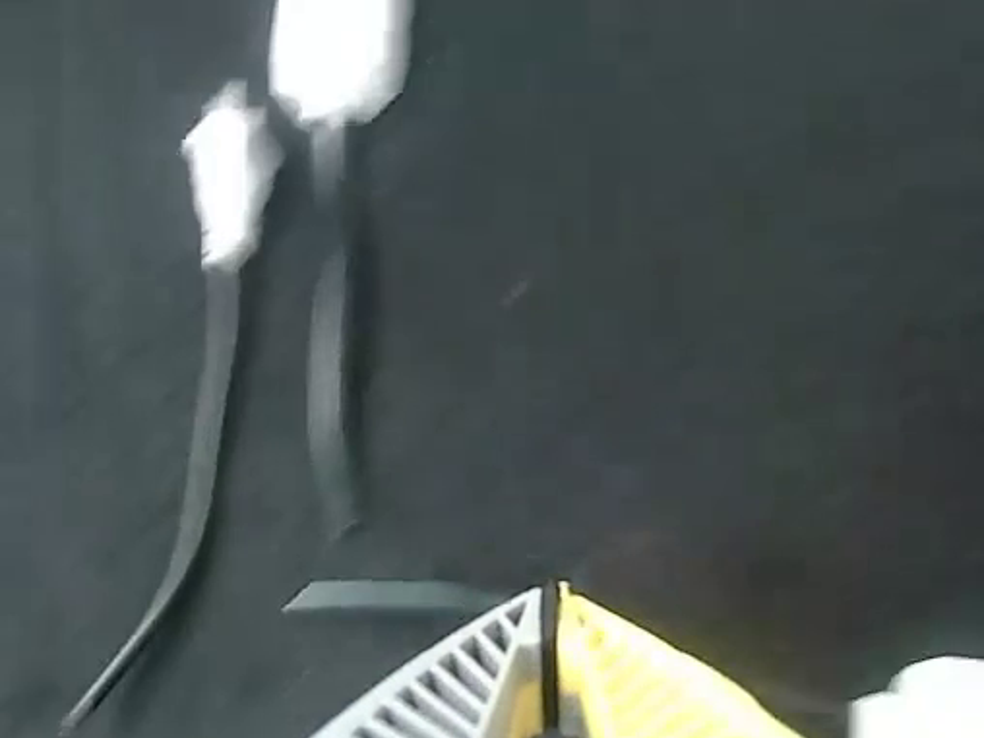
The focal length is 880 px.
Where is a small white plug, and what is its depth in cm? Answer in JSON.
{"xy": [229, 150], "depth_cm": 25.4}
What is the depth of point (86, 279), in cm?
25.8
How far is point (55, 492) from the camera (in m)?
0.23
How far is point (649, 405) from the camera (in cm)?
22.1
